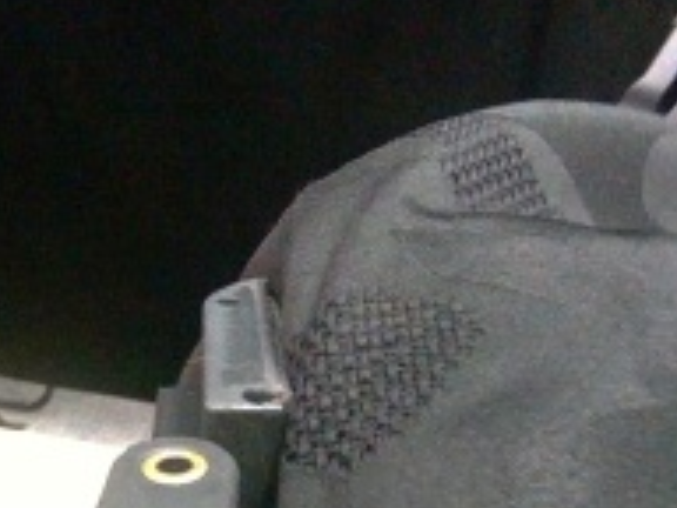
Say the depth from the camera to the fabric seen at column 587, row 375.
About 7.2cm.

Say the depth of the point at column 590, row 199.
About 8.7cm.

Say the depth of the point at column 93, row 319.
About 140.9cm.

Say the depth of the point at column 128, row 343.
About 141.7cm.

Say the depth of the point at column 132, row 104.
About 124.6cm.

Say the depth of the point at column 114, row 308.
About 139.2cm.

